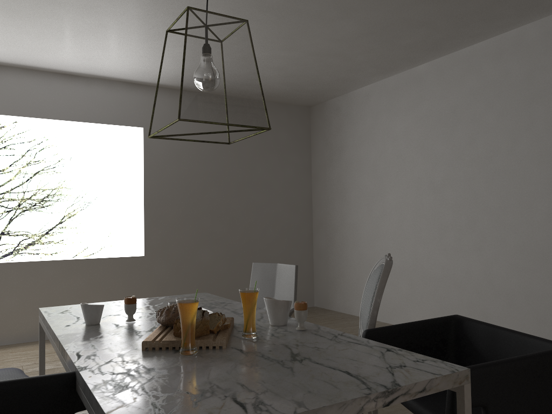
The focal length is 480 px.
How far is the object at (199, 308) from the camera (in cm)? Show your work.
Edge pixels: (160, 309), (213, 312)
Actual span ≈ 22.9 cm
Apparent span = sqrt((213 - 160)^2 + (312 - 309)^2) = 53 px
Depth = focal length * actual span / apparent span = 480 * 22.9 / 53 = 207.4 cm
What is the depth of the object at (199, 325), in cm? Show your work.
Edge pixels: (173, 326), (209, 326)
Actual span ≈ 11.8 cm
Apparent span = 209 - 173 = 36 px
Depth = focal length * actual span / apparent span = 480 * 11.8 / 36 = 157.3 cm
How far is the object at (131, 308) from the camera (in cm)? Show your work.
Edge pixels: (130, 296), (130, 321)
Actual span ≈ 10.1 cm
Apparent span = 321 - 296 = 25 px
Depth = focal length * actual span / apparent span = 480 * 10.1 / 25 = 193.9 cm
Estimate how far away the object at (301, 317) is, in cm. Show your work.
Edge pixels: (300, 301), (300, 330)
Actual span ≈ 10.6 cm
Apparent span = 330 - 301 = 29 px
Depth = focal length * actual span / apparent span = 480 * 10.6 / 29 = 175.4 cm
